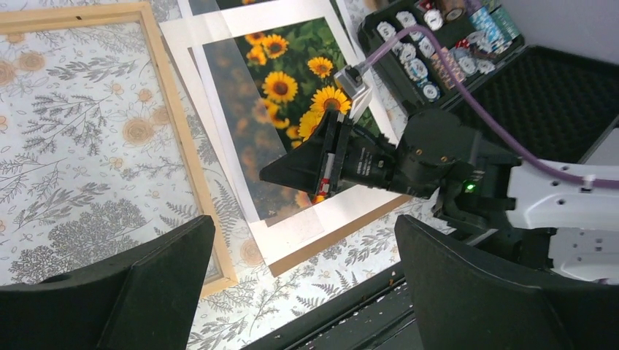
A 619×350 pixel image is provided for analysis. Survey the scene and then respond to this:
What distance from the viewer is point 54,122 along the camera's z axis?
41.1cm

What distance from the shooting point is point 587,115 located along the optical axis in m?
0.52

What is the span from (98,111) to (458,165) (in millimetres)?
459

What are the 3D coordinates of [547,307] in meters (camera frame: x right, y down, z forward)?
(0.042, 0.023, 0.055)

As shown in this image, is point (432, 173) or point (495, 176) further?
point (495, 176)

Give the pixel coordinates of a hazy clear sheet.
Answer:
[233,131]

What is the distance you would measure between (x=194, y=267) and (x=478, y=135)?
0.26 meters

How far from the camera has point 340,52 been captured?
22.46 inches

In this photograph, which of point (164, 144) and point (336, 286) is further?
point (336, 286)

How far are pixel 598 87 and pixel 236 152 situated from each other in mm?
650

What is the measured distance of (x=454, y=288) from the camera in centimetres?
9.1

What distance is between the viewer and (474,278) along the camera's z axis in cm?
7.9

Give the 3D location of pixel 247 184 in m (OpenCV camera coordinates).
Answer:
(-0.096, 0.010, 0.472)

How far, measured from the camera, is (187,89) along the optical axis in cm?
47.3

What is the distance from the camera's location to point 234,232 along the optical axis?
0.46 m

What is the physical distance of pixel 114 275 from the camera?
75 millimetres

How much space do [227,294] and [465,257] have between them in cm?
40.5

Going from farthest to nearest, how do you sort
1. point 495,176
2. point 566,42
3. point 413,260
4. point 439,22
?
point 566,42 > point 439,22 > point 495,176 > point 413,260
